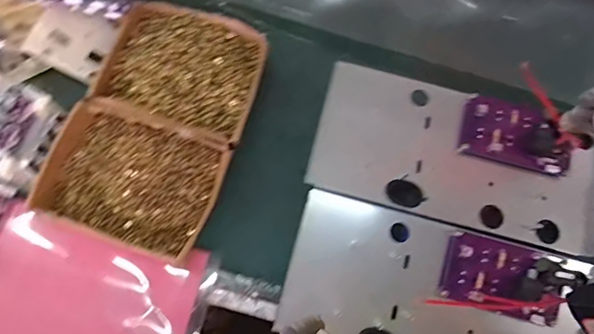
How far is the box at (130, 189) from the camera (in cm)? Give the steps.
Opposite edges: (51, 148), (213, 207)
Real size ≈ 24.0 cm
Apparent size = √((213 − 51)² + (207 − 148)²) = 172 px
Focal length ≈ 460 px
Depth = focal length × real size / apparent size = 460 × 24.0 / 172 = 64.2 cm
